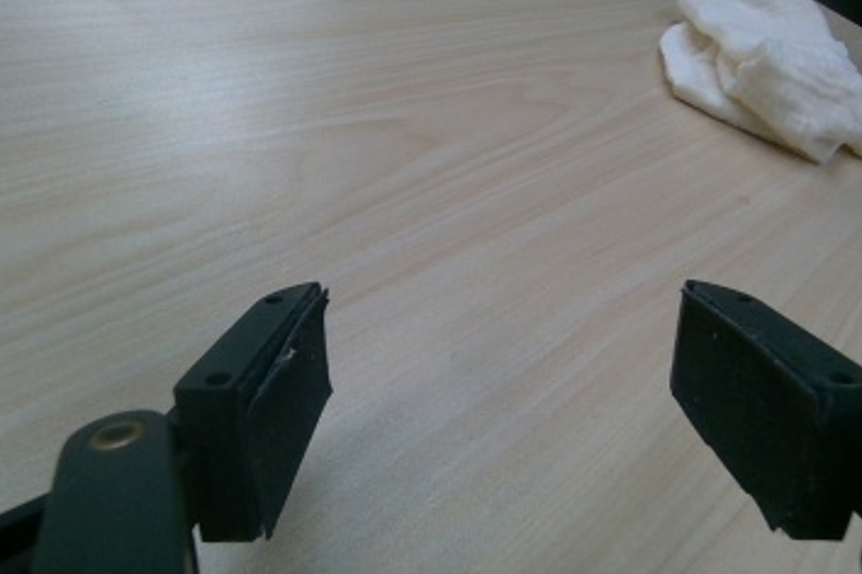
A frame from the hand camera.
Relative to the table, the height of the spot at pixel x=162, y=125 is 0.0 cm.
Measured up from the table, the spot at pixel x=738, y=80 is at 2.1 cm.
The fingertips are 4.2 cm off the table.
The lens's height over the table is 13.0 cm.
